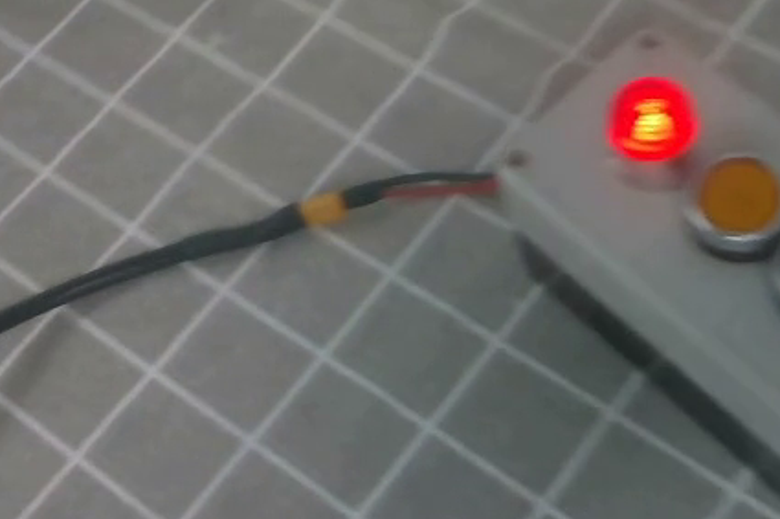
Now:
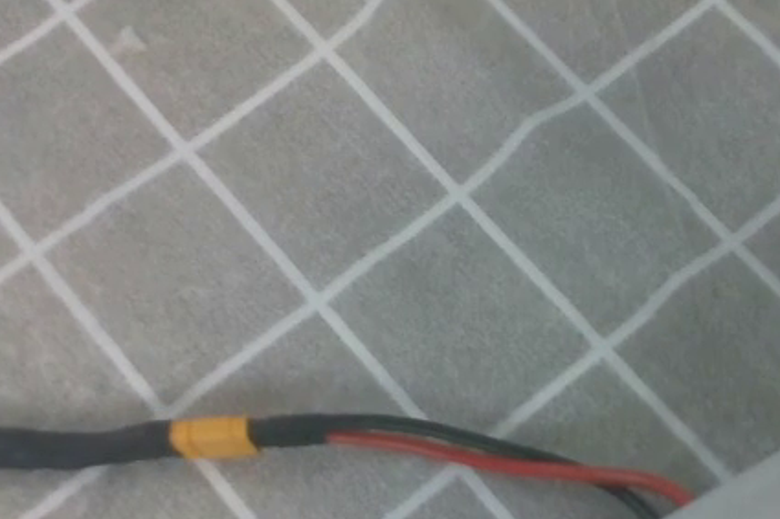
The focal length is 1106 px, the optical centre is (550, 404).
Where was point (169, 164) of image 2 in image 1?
[258, 93]
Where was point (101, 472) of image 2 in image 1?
[268, 245]
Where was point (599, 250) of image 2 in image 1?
[501, 75]
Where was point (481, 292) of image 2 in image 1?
[444, 111]
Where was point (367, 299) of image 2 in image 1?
[383, 131]
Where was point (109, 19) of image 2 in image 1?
[201, 31]
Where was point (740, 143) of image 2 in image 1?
[563, 5]
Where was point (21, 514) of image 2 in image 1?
[230, 275]
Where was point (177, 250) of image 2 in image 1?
[274, 133]
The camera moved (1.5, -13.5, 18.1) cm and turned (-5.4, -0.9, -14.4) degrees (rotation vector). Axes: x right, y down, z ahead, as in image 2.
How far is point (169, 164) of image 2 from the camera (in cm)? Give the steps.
Same point in image 1: (258, 93)
Lens distortion: small
Without the rotation = (258, 93) rotated by (5.4, 0.9, 14.4) degrees = (369, -84)
Shift in y = -84 − 164 = -248 px
Pixels from centre = -84 − 404 = -488 px
Depth = (focal length × move down − pixels from centre × move ahead) / shift = (1106 × (-13.5) − (-488) × 18.1) / (-248) = (-14931 − (-8832.8)) / (-248) = -6098.2 / (-248) = 24.6 cm
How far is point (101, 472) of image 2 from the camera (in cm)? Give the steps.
Same point in image 1: (268, 245)
Lens distortion: small
Without the rotation = (268, 245) rotated by (5.4, 0.9, 14.4) degrees = (343, 74)
Shift in y = 74 − 472 = -398 px
Pixels from centre = 74 − 404 = -330 px
Depth = (focal length × move down − pixels from centre × move ahead) / shift = (1106 × (-13.5) − (-330) × 18.1) / (-398) = (-14931 − (-5973)) / (-398) = -8958 / (-398) = 22.5 cm
